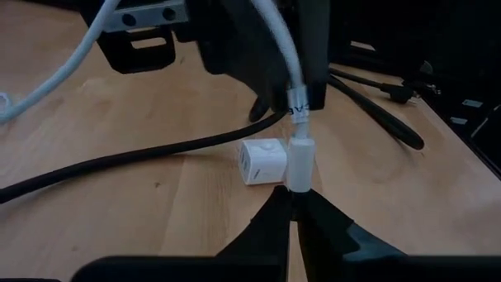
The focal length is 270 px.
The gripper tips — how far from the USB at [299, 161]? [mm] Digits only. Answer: 23
